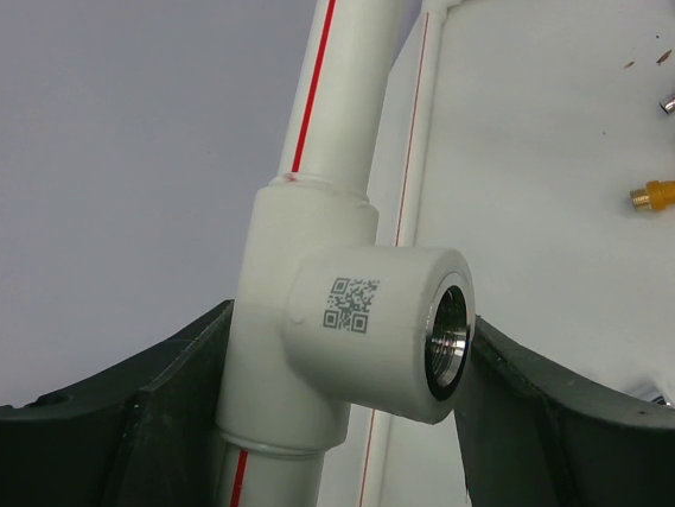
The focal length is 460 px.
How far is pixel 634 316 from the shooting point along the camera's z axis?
39.4 centimetres

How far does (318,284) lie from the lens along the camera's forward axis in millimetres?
101

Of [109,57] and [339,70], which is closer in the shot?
[339,70]

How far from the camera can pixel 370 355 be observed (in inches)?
3.59

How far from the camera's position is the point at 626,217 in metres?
0.416

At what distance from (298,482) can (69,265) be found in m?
0.444

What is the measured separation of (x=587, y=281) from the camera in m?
0.423

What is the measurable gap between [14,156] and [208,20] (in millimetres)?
221

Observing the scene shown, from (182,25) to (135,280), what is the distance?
27.3 cm

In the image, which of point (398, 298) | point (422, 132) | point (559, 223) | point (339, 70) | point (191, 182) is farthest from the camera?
point (422, 132)

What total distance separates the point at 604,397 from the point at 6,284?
19.79 inches

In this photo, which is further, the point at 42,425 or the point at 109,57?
the point at 109,57

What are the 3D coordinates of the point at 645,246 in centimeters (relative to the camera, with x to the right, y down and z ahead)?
(27.1, -0.6, 40.1)

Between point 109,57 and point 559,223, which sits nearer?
point 109,57

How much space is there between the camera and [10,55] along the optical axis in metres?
0.369

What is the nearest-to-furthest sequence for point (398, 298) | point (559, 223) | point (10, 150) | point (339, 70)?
point (398, 298) < point (339, 70) < point (10, 150) < point (559, 223)

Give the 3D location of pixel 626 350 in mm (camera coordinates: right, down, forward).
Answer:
(248, 83, 391)

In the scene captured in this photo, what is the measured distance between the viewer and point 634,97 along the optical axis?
437 mm

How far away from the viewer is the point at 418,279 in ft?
0.305

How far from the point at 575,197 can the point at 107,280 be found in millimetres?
490

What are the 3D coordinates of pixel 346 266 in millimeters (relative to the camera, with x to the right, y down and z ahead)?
(2, 3, 102)

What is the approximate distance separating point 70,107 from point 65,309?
205mm

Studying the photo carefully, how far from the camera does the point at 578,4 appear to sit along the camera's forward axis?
0.494 metres
